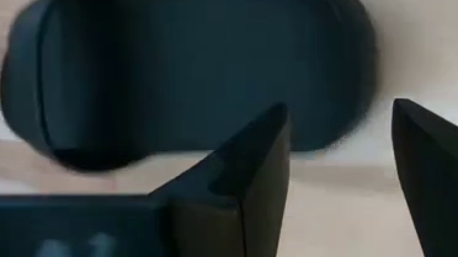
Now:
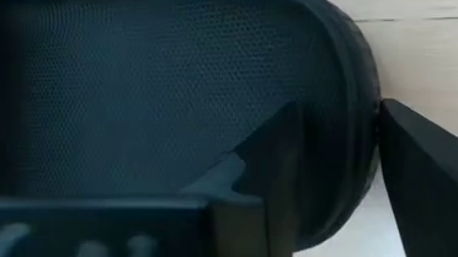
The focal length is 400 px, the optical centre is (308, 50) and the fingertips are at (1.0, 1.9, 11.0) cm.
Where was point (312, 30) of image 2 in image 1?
[327, 16]
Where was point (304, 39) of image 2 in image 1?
[322, 23]
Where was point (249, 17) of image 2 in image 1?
[284, 5]
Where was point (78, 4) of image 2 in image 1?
out of view
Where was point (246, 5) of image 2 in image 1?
out of view
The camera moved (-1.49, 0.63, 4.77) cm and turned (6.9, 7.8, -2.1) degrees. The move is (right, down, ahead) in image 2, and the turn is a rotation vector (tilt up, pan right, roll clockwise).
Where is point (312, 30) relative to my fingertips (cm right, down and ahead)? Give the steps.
Same point in image 1: (327, 16)
Lens distortion: small
Corrected for the turn = (327, 16) rotated by (-6.9, -7.8, 2.1) degrees = (273, 64)
Parallax in x = 273 − 312 = -39 px
Pixels from centre = 273 − 308 = -35 px
Depth = (focal length × move right − pixels from centre × move ahead) / parallax = (400 × (-1.49) − (-35) × 4.77) / (-39) = (-596 − (-166.95)) / (-39) = -429.05 / (-39) = 11.0 cm
Right of the camera = (x − centre x) × depth / focal length = (312 − 308) × 11.0 / 400 = 0.1 cm
Down from the camera = (y − centre y) × depth / focal length = (30 − 50) × 11.0 / 400 = -0.6 cm
From the fingertips = (right, down, depth) − fingertips = (0.1, -0.6, 11.0) − (1.0, 1.9, 11.0) = (-0.9, -2.5, 0.0) cm
Between the fingers? no
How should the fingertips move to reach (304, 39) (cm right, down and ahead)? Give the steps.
Same point in image 1: (322, 23)
Lens distortion: small
Corrected for the turn = (322, 23) rotated by (-6.9, -7.8, 2.1) degrees = (267, 71)
Parallax in x = 267 − 304 = -37 px
Pixels from centre = 267 − 308 = -41 px
Depth = (focal length × move right − pixels from centre × move ahead) / parallax = (400 × (-1.49) − (-41) × 4.77) / (-37) = (-596 − (-195.57)) / (-37) = -400.43 / (-37) = 10.8 cm
Right of the camera = (x − centre x) × depth / focal length = (304 − 308) × 10.8 / 400 = -0.1 cm
Down from the camera = (y − centre y) × depth / focal length = (39 − 50) × 10.8 / 400 = -0.3 cm
From the fingertips = (right, down, depth) − fingertips = (-0.1, -0.3, 10.8) − (1.0, 1.9, 11.0) = (-1.1, -2.2, -0.2) cm
Between the fingers? no
